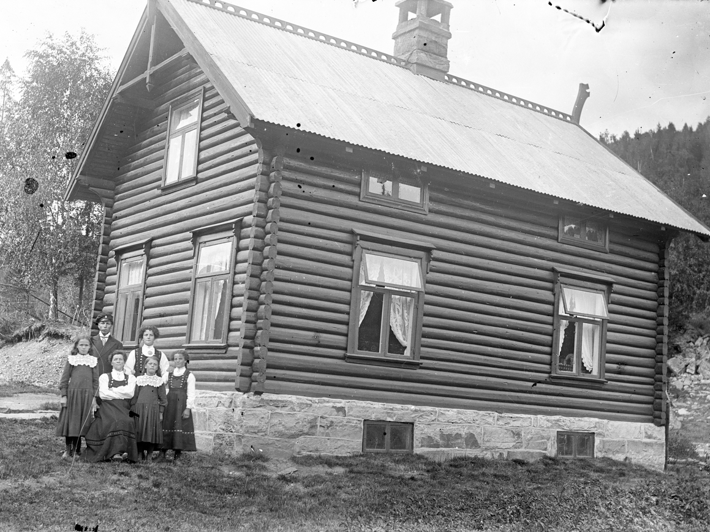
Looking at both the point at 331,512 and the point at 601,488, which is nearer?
the point at 331,512

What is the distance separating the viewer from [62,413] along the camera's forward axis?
10.7 meters

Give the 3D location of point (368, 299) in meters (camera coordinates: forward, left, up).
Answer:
(13.43, -0.22, -0.54)

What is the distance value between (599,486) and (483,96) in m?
10.7

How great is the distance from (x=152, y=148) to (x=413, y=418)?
7.40m

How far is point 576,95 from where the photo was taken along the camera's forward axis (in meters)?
22.4

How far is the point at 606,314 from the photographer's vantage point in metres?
16.5

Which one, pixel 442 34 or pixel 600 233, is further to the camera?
pixel 442 34

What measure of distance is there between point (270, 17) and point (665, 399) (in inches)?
442

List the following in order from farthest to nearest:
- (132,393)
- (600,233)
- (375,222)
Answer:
(600,233) > (375,222) > (132,393)

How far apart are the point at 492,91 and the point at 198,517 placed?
14.7 m

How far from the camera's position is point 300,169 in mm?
12904

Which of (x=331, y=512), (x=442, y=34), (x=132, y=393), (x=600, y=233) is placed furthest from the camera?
(x=442, y=34)

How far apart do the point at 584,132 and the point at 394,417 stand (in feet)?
36.8

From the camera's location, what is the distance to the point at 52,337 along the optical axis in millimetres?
30784

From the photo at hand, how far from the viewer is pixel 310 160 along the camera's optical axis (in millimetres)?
13006

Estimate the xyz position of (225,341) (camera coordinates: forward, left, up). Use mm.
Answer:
(12698, 1965, -1150)

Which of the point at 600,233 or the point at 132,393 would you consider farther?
the point at 600,233

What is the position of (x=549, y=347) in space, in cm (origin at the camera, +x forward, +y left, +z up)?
(1572, -365, -152)

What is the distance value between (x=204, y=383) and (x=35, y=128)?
23.9m

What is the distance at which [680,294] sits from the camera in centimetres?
3356

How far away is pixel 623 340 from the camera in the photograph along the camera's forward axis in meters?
16.9

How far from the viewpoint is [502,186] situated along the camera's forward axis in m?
14.5
